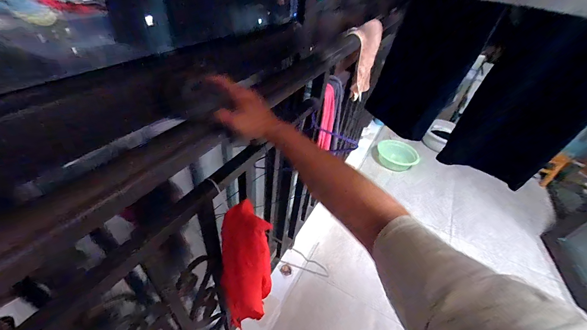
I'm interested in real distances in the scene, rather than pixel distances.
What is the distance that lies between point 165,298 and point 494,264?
2.545m

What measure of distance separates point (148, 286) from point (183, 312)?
159 mm

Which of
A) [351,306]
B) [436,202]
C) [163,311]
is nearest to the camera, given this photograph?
[163,311]

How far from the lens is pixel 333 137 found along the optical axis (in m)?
0.946

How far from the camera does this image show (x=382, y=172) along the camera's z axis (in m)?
2.360

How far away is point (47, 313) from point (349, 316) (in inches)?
46.68

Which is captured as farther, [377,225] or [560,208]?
[560,208]

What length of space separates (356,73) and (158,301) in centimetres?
115.7

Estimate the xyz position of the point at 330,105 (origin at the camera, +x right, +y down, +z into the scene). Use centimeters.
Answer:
(12.9, -20.7, 87.1)

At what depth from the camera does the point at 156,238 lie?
902 mm

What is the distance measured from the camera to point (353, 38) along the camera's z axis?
929 mm

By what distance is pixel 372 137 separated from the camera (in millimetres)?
2188

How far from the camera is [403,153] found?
2.175 metres

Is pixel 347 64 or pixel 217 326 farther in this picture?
pixel 347 64

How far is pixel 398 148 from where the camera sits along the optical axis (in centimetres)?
215.3

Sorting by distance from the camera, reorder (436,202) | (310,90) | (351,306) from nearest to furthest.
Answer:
(310,90)
(351,306)
(436,202)

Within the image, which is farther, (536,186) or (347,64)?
(536,186)

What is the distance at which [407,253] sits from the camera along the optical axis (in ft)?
0.937

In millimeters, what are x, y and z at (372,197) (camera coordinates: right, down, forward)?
(112, 46, 356)

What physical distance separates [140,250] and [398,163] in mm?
2062

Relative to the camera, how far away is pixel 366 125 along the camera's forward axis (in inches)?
85.46

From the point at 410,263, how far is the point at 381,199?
9.5cm

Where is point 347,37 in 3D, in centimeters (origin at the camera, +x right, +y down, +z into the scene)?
(20.4, -48.0, 93.5)
